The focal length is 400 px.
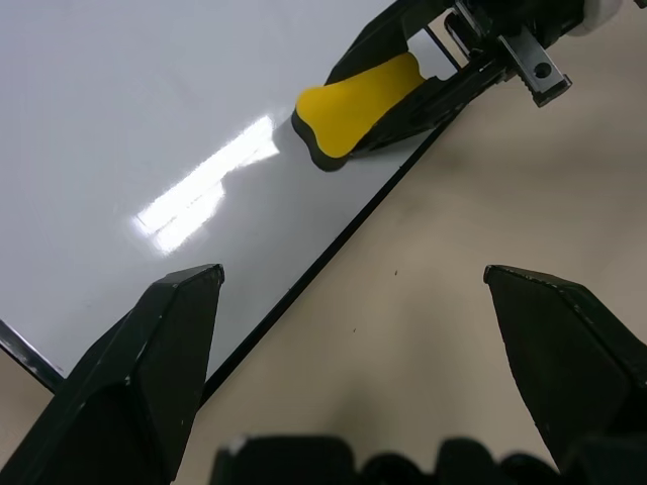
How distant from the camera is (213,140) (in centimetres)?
17.5

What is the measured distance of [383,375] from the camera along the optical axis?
15.3 centimetres

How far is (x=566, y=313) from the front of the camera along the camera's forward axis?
0.073 m

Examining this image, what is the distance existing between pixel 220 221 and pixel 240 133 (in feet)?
0.145

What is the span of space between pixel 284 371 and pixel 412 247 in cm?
8.6

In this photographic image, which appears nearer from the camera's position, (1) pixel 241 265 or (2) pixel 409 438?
(2) pixel 409 438

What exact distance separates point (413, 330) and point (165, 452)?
0.117 m

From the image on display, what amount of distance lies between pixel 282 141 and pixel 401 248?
7.7cm

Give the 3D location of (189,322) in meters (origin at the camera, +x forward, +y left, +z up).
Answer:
(0.079, 0.027, -0.016)

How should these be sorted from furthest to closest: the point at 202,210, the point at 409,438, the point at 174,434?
the point at 202,210
the point at 409,438
the point at 174,434

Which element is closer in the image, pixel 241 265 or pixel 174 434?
pixel 174 434

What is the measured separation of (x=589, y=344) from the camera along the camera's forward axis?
67 millimetres

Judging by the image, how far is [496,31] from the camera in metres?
0.157

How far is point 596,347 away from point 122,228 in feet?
0.487

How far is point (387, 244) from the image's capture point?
0.195 m

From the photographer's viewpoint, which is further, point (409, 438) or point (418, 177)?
point (418, 177)

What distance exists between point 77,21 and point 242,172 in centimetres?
9.1

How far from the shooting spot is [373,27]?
178 millimetres

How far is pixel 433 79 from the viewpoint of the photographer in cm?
17.3

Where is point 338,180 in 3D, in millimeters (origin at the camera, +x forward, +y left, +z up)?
(199, -7, 32)

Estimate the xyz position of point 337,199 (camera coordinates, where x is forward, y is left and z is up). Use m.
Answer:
(0.196, -0.007, 0.022)

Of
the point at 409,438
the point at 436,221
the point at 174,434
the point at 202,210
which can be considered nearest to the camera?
the point at 174,434

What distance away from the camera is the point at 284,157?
18.9 cm
